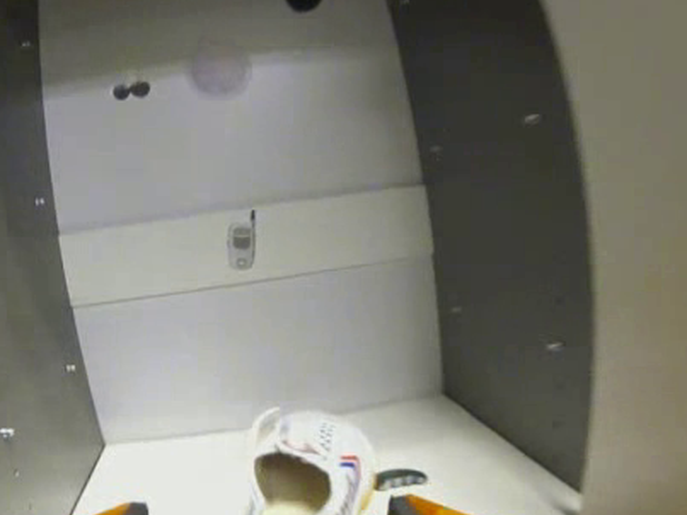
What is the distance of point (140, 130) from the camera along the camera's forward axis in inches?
18.94

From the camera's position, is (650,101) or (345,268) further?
(345,268)

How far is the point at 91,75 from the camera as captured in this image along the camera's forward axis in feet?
1.535

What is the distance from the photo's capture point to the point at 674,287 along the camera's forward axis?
0.218m

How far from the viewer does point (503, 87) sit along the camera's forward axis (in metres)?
0.351

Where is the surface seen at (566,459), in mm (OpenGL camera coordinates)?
(153, -150, -329)

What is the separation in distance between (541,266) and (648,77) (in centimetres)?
16.9

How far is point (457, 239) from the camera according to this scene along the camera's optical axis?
47.4 centimetres

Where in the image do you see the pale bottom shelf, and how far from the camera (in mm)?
[474,456], 398 mm

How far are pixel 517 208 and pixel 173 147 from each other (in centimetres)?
31.0

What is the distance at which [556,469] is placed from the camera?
0.341 m

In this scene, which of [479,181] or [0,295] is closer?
[0,295]

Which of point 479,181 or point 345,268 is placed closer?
point 479,181

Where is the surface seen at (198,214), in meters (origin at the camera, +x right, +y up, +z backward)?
(-0.131, 0.046, -0.496)

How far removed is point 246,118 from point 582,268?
13.32 inches

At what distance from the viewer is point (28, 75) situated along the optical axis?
1.374ft

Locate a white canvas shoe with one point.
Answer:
[302,512]

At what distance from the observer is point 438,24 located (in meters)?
0.419

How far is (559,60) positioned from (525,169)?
9.2 centimetres
